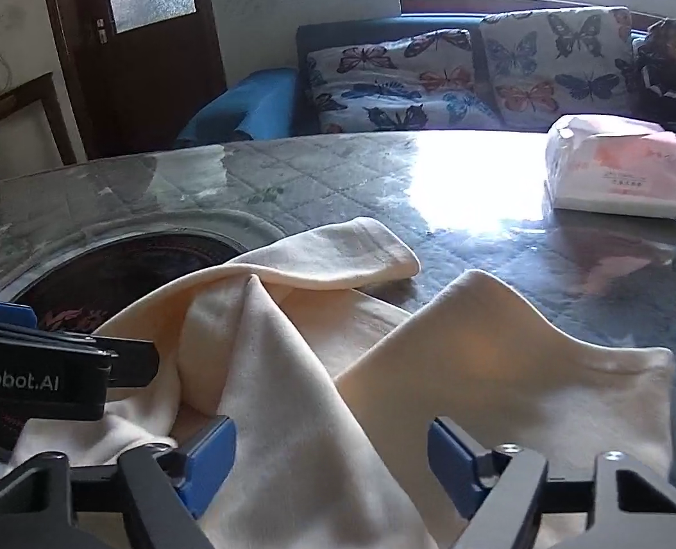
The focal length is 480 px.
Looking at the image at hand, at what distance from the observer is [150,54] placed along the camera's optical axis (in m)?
2.098

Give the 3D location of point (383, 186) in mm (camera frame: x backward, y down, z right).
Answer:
(-413, -78, 40)

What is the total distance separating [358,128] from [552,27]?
850 mm

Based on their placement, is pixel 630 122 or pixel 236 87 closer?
pixel 630 122

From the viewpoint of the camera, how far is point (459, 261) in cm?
30.6

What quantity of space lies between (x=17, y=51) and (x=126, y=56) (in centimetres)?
63.8

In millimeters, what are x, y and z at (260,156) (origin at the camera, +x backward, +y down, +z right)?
(-518, -132, -86)

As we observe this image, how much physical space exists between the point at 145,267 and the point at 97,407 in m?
0.245

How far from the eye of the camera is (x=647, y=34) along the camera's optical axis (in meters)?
1.389

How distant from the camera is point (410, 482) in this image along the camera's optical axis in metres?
0.167

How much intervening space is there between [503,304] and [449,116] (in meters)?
1.449

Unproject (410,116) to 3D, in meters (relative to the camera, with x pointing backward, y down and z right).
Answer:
(-1.500, -0.522, 0.239)

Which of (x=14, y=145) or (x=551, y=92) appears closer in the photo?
(x=551, y=92)

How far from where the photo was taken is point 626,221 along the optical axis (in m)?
0.330

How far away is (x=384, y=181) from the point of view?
423 mm

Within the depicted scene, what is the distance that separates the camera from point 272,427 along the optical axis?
17.0 cm

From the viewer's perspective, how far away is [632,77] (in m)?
1.437

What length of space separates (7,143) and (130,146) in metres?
0.716

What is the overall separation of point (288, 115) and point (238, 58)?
0.579 metres

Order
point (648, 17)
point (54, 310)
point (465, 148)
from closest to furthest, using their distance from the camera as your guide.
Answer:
1. point (54, 310)
2. point (465, 148)
3. point (648, 17)

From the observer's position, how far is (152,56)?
2.101 m

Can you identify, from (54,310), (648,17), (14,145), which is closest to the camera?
(54,310)

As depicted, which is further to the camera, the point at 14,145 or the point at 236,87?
the point at 14,145
